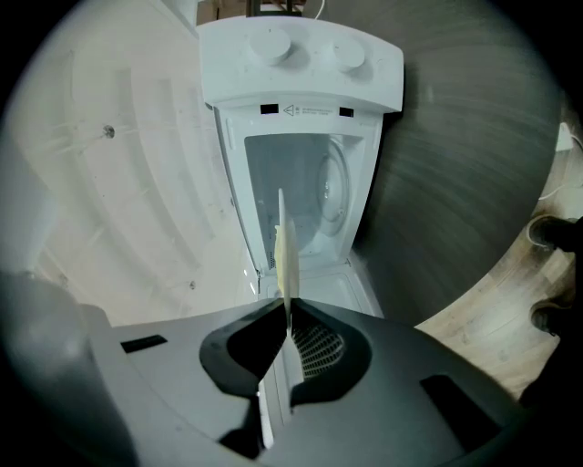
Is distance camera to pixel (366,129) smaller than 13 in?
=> Yes.
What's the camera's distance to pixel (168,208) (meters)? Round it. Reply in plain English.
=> Pixel (168,208) is at a depth of 2.91 m.
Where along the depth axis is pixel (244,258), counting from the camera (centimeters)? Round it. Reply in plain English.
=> The depth of pixel (244,258) is 453 cm.
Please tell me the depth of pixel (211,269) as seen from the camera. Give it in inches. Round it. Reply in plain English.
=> In camera coordinates, pixel (211,269) has a depth of 159 in.
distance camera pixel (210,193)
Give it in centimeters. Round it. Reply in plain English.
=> The z-distance from the camera to pixel (210,193) is 496 cm.
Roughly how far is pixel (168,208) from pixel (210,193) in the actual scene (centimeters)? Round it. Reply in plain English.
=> Taking depth into account, pixel (168,208) and pixel (210,193) are 224 cm apart.
